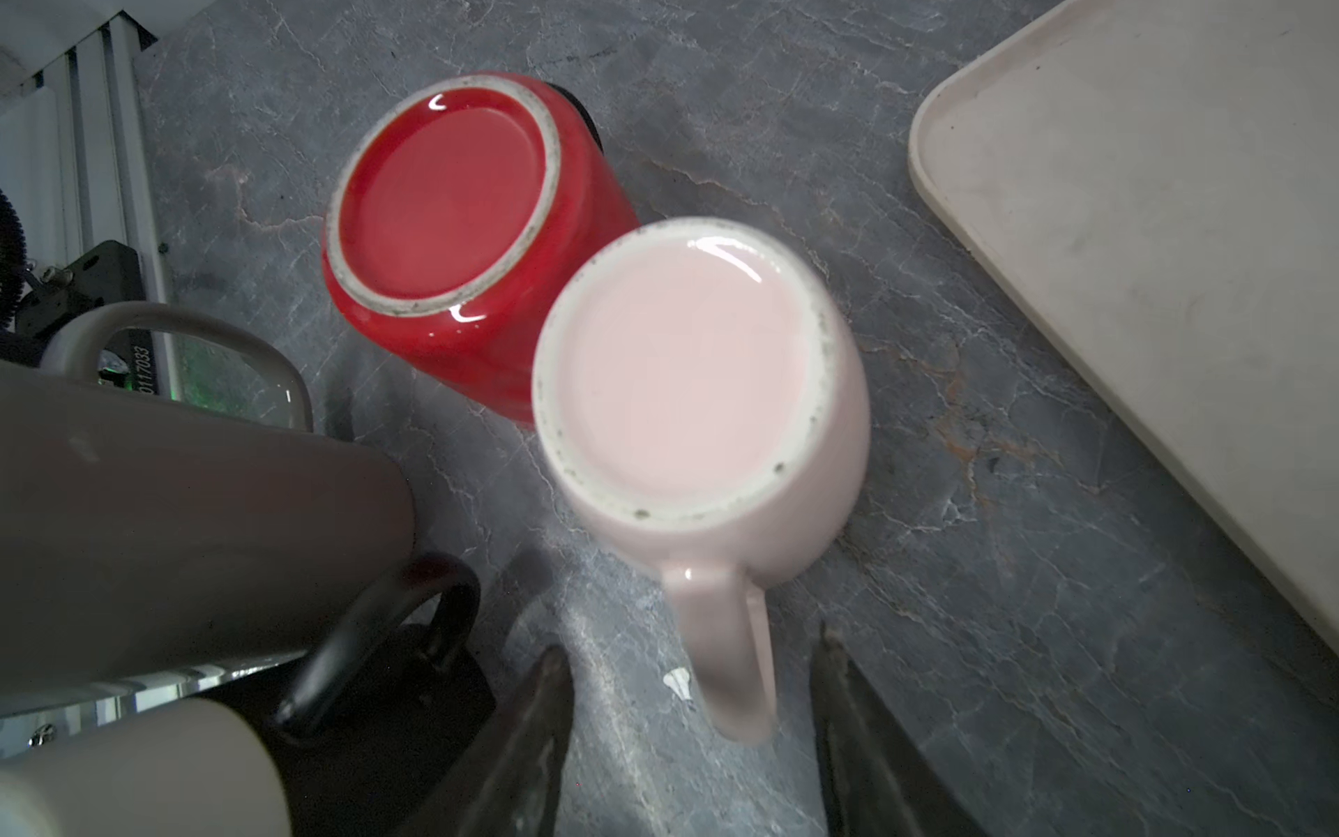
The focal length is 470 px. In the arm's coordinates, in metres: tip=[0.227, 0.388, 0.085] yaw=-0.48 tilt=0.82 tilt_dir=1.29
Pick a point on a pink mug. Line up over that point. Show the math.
Pink mug: pixel (696, 377)
Spot straight below the gripper: (727, 631)
Error right in the picture ≈ 0.009 m (measured parallel to the ground, though from here the point appears left of the landing spot)
Error up in the picture ≈ 0.048 m
Picture right, in the arm's axes = (cos(yaw), sin(yaw)) = (cos(-0.48), sin(-0.48)) = (0.887, -0.462)
Picture up, in the arm's axes = (-sin(yaw), cos(yaw)) = (0.462, 0.887)
Move = error right × picture right + error up × picture up = 0.009 × (0.887, -0.462) + 0.048 × (0.462, 0.887) = (0.030, 0.038) m
New position = tip + move = (0.227, 0.388) + (0.030, 0.038) = (0.257, 0.426) m
Length of the move = √(0.030² + 0.038²) = 0.048 m
Lined up before the move (within 0.02 m)? 0.048 ≥ 0.02, so no
